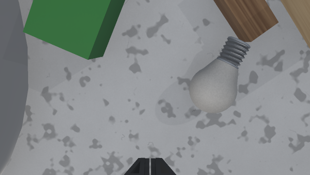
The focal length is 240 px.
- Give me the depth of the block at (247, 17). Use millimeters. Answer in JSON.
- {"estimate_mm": 130}
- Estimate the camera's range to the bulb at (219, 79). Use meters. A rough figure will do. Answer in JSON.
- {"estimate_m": 0.13}
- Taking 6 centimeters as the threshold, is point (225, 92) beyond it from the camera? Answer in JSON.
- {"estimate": true}
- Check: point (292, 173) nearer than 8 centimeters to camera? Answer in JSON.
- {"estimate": false}
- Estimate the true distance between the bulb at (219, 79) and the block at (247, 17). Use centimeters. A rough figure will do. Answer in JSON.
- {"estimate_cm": 4}
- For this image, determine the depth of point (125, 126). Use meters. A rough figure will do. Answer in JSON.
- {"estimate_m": 0.16}
